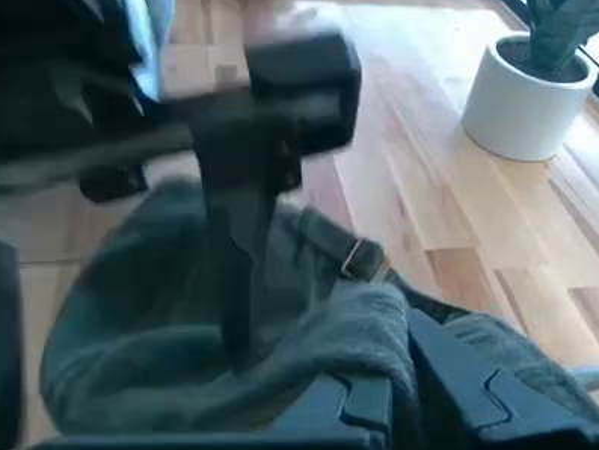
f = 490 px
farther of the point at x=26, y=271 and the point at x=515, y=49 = point at x=515, y=49
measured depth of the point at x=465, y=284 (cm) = 30.5
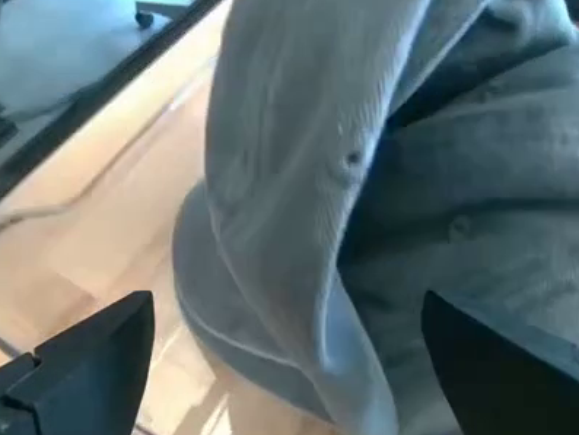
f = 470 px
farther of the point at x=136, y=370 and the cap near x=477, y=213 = cap near x=477, y=213
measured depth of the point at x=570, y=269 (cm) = 11.9
